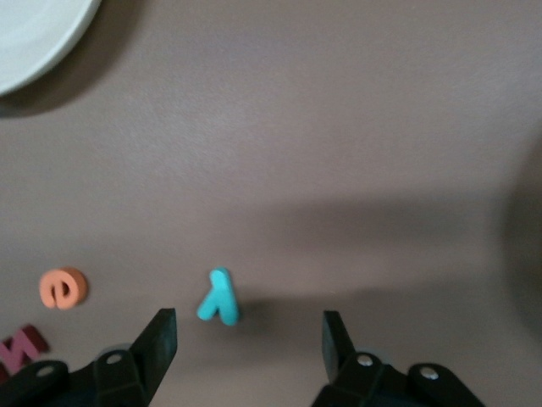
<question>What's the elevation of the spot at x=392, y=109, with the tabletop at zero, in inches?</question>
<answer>0.0 inches</answer>
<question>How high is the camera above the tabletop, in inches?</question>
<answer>7.7 inches</answer>
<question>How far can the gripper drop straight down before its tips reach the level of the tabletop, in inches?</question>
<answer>1.5 inches</answer>
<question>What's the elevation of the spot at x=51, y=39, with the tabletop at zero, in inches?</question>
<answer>0.7 inches</answer>
